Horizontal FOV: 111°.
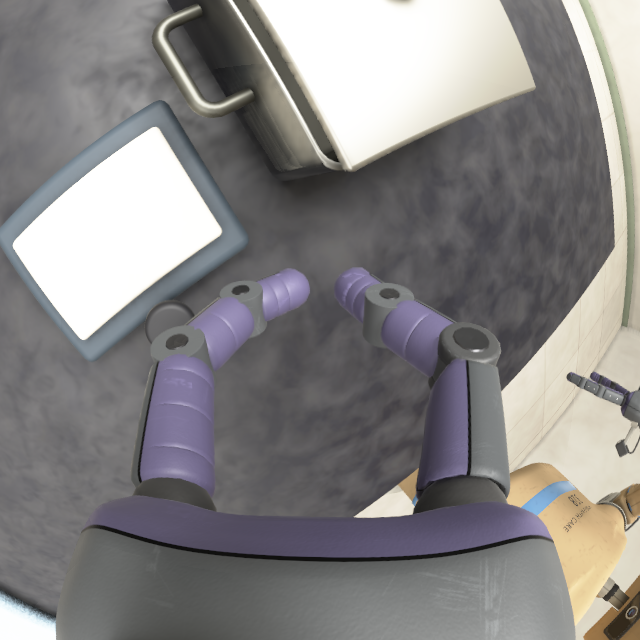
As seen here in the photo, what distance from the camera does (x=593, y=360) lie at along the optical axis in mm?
2712

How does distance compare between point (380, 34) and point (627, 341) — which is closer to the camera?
point (380, 34)

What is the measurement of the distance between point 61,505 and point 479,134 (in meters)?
0.626

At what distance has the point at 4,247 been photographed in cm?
15.2

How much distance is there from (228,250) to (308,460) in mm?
250

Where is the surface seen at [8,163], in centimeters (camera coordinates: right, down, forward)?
(-23.3, -11.7, 14.7)

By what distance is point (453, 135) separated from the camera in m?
0.287

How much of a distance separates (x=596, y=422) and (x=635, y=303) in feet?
5.127

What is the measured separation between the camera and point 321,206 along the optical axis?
10.32 inches

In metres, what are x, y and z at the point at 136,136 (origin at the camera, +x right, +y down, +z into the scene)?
(-0.121, -0.121, 0.171)

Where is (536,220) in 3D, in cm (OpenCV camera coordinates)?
(30.7, -14.1, 38.3)

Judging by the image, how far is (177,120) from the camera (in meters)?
0.181

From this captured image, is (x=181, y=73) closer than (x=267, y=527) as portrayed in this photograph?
No

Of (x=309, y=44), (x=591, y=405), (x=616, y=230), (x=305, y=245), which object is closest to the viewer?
(x=309, y=44)

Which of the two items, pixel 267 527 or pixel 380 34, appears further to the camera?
pixel 380 34

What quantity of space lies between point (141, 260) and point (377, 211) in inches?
7.91

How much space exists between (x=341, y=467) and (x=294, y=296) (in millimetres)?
318

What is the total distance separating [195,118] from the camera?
19.9 cm

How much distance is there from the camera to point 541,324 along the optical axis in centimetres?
46.9

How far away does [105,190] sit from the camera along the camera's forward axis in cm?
16.8

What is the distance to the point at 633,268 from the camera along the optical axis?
244.8cm

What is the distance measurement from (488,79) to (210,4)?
7.13 inches

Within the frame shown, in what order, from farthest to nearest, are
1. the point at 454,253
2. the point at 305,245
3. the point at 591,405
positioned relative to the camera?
1. the point at 591,405
2. the point at 454,253
3. the point at 305,245
